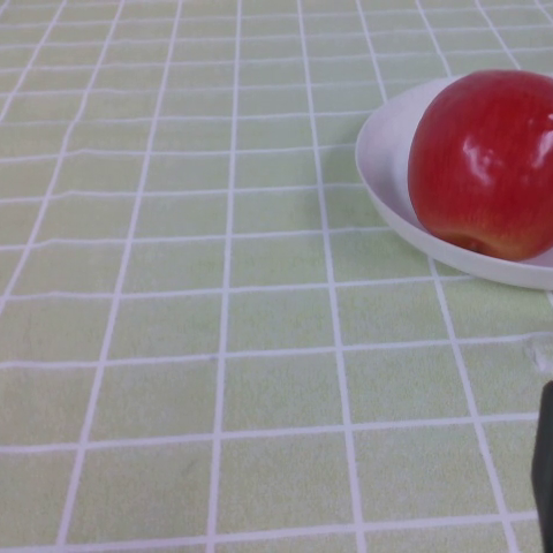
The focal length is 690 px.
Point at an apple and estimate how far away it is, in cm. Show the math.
Position in the image: (507, 152)
Endpoints: (482, 254), (528, 72)
Size in pixels = √((528 − 482)² + (254 − 72)²) = 188 px
Real size ≈ 7.8 cm
Depth = focal length × real size / size in pixels = 690 × 7.8 / 188 = 28.6 cm
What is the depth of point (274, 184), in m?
0.378
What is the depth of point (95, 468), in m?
0.249
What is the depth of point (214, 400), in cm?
27.0
